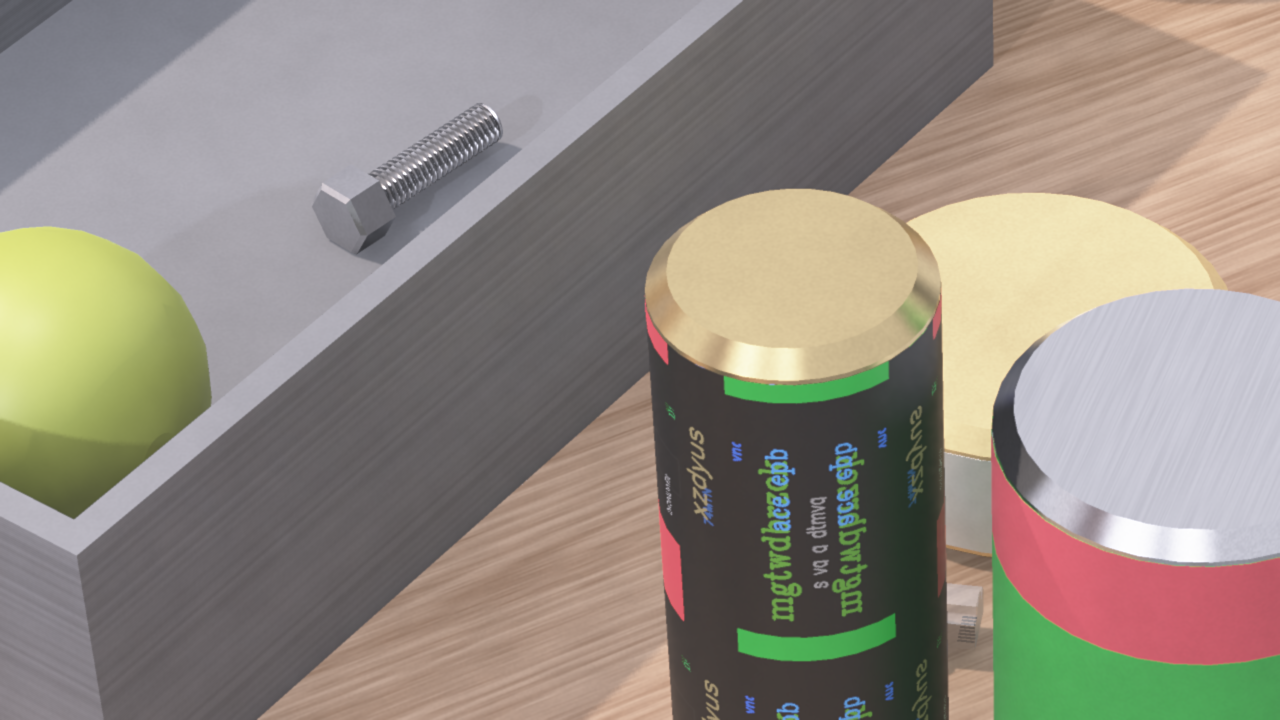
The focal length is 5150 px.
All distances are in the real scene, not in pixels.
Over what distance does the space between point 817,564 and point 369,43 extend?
0.304 meters

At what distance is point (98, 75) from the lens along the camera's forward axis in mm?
1193

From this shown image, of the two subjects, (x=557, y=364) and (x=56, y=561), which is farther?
(x=557, y=364)

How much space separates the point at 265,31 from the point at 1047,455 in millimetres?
343

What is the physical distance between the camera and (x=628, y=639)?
1.044 metres

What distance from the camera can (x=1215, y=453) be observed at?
91.2 centimetres

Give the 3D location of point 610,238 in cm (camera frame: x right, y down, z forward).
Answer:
(-0.6, -2.5, 107.4)

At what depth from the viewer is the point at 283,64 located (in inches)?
46.96

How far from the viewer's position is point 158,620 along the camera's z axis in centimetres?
99.0

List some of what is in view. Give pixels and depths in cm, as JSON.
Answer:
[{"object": "bolt", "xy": [376, 194], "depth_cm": 113.2}]

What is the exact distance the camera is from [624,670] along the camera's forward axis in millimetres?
1037

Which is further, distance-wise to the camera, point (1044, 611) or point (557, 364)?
point (557, 364)

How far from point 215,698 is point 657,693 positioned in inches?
3.48

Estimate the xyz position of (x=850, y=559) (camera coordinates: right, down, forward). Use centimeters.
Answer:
(3.8, 3.6, 93.2)

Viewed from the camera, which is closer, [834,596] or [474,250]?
[834,596]

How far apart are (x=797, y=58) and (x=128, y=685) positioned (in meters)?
0.219

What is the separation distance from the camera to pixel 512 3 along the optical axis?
120.6cm

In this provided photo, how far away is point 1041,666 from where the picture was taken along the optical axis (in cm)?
93.3
